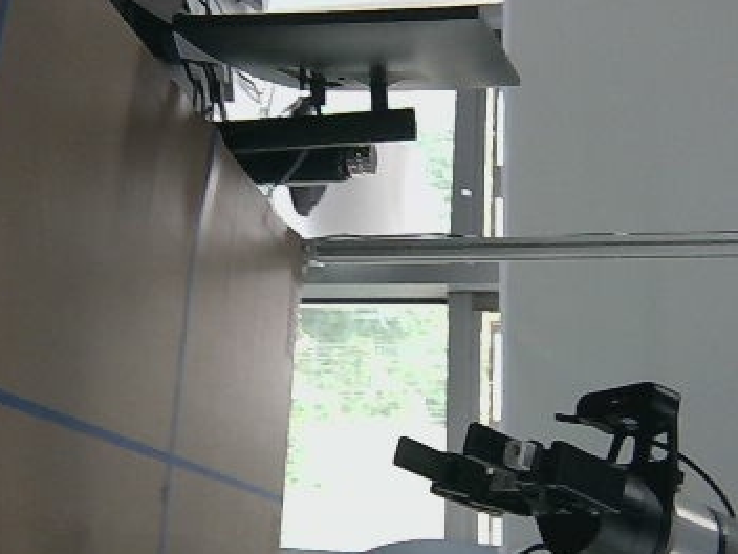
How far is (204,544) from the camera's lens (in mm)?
1151

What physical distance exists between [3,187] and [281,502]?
0.784 m

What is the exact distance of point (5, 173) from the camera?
77.9cm

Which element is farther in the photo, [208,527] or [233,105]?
[233,105]

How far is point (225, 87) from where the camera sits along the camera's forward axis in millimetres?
1395

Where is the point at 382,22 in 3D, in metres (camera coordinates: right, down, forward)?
(0.014, -0.256, 1.000)

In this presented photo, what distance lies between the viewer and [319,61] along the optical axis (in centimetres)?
116.8

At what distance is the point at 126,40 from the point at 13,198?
10.28 inches

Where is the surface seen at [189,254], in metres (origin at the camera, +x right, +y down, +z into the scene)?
(-0.207, -0.025, 1.122)

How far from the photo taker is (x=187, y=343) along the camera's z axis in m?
1.112

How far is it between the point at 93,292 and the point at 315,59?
0.413m

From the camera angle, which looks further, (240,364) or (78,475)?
(240,364)

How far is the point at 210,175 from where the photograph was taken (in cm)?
118.5

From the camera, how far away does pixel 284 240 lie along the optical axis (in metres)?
1.443

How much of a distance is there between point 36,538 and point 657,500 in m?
0.506

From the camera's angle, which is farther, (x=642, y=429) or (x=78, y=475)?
(x=78, y=475)

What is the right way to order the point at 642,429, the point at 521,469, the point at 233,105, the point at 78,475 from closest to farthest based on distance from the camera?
1. the point at 521,469
2. the point at 642,429
3. the point at 78,475
4. the point at 233,105

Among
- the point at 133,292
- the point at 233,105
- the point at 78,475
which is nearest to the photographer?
the point at 78,475

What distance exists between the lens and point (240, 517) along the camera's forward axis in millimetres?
1267

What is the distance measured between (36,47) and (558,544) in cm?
57.9

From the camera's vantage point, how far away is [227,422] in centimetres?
122.8

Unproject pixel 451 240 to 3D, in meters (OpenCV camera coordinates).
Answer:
(0.125, -0.055, 1.480)

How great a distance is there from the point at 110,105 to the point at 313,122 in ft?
1.211
